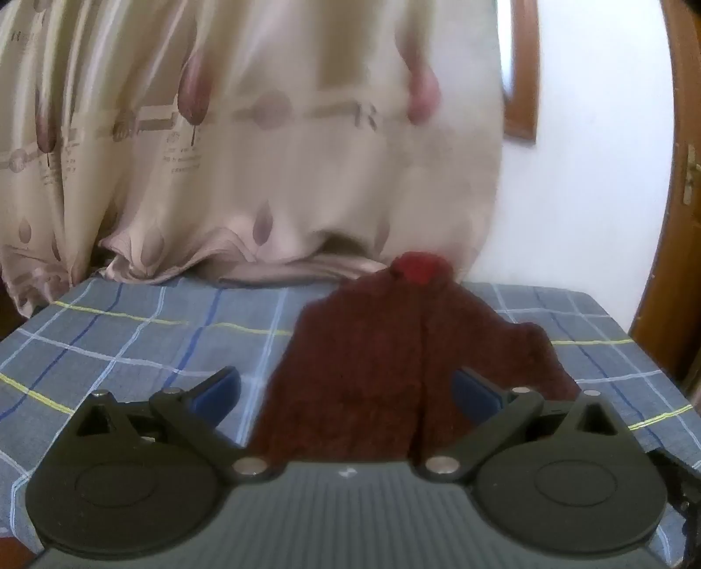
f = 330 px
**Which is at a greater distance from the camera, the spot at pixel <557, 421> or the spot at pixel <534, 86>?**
The spot at pixel <534, 86>

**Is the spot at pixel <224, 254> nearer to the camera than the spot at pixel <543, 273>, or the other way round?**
The spot at pixel <224, 254>

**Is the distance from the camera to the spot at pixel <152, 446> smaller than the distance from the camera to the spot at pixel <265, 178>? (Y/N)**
Y

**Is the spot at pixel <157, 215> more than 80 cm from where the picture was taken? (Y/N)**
N

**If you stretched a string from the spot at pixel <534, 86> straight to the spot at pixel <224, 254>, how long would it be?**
72.7 cm

